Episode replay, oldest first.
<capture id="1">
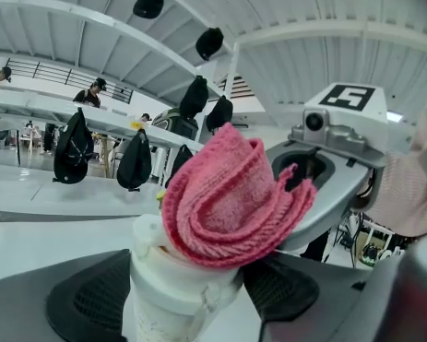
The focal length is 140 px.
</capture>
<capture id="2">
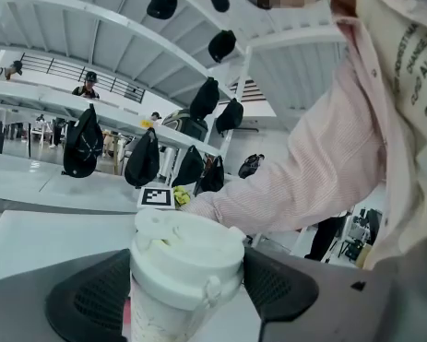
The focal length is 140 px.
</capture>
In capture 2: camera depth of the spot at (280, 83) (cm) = 251.9
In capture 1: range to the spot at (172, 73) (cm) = 77.4
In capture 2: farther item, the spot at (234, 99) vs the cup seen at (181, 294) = spot at (234, 99)
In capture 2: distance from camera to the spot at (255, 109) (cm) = 406.7
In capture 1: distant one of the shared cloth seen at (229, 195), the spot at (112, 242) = spot at (112, 242)
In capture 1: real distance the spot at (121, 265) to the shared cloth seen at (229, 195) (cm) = 7.0
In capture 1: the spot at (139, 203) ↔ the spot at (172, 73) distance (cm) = 82.8
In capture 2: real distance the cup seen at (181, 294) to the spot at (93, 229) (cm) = 37.8
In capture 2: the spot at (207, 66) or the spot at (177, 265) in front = spot at (177, 265)
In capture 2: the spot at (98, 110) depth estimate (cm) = 38.9
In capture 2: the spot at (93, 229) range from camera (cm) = 26.1
